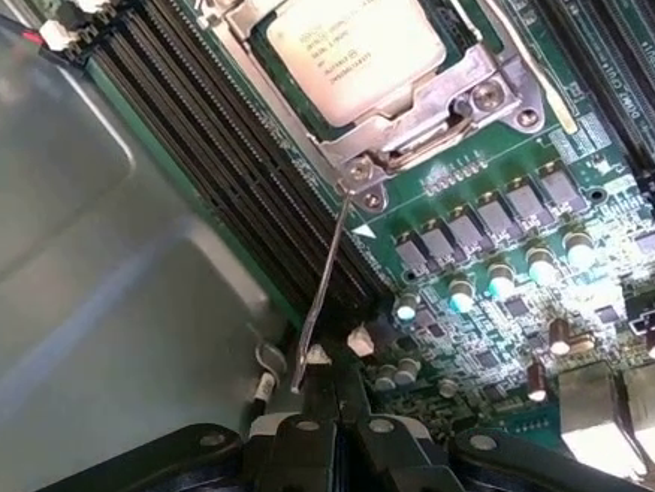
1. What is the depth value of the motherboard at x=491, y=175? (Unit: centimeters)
Roughly 18.8 cm
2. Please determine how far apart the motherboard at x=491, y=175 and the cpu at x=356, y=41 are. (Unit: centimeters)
Roughly 6.0 cm
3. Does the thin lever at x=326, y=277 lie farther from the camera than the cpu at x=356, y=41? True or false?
True
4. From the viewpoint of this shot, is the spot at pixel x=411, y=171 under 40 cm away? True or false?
True
